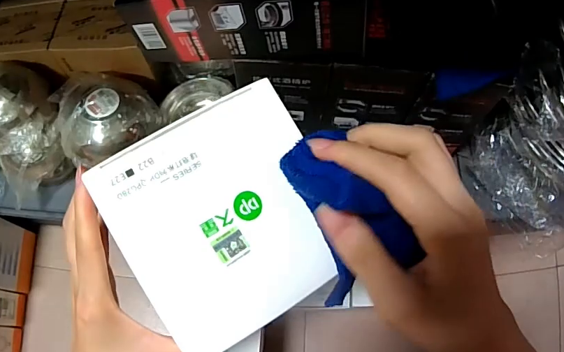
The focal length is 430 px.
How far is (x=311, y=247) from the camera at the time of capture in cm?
20.7

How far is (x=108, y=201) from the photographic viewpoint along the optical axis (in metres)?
0.18

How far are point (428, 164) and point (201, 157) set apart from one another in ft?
0.34

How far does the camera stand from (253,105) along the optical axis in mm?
210

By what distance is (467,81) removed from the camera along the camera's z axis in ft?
1.26

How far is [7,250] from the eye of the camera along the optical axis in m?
0.60

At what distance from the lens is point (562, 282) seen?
651mm

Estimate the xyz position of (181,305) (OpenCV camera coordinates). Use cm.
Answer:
(-4.4, 5.9, 18.5)

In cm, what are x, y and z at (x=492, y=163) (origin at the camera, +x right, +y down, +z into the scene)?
(29.2, -1.1, 54.7)

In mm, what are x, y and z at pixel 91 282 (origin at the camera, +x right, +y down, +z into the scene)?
(-102, 61, 216)

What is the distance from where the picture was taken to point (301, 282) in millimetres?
204

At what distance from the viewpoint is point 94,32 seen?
1.596 feet

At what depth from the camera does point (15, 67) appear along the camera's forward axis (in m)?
0.48
